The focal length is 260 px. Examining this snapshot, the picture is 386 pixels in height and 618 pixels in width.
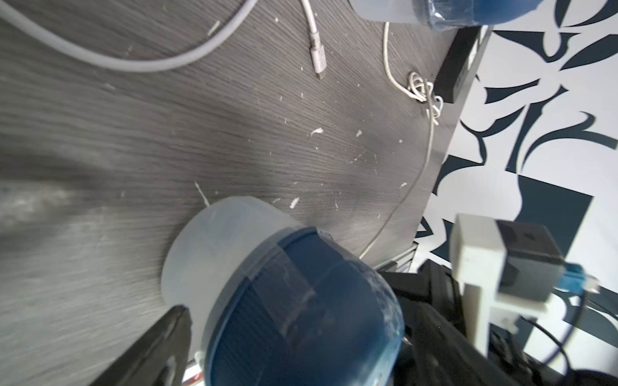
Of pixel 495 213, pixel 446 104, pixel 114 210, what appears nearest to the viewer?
pixel 114 210

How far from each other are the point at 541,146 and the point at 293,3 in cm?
76.2

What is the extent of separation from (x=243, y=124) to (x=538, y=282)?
0.594 feet

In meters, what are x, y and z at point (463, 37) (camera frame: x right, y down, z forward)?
(0.248, -0.236, 0.418)

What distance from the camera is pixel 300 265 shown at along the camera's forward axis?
0.114 meters

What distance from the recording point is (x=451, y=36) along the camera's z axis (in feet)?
1.351

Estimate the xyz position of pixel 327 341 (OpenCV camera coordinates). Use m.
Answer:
(0.006, 0.049, 0.098)

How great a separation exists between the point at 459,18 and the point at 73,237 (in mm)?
228

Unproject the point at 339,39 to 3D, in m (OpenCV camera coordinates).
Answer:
(0.024, -0.112, 0.196)

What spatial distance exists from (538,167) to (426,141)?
1.209ft

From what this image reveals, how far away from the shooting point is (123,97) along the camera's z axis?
10.0 cm

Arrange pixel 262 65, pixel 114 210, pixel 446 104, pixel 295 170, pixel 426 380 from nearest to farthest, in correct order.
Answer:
1. pixel 426 380
2. pixel 114 210
3. pixel 262 65
4. pixel 295 170
5. pixel 446 104

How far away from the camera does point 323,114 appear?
8.37 inches

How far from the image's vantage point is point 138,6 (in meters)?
0.093

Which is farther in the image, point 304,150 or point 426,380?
point 304,150

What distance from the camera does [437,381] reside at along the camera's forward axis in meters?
0.088

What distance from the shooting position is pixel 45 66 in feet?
0.261

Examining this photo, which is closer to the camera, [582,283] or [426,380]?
[426,380]

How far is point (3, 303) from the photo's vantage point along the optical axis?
94mm

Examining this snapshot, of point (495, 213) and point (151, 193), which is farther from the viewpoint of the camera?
point (495, 213)

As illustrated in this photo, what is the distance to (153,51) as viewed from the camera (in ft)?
0.335

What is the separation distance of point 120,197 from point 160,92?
4.8 cm
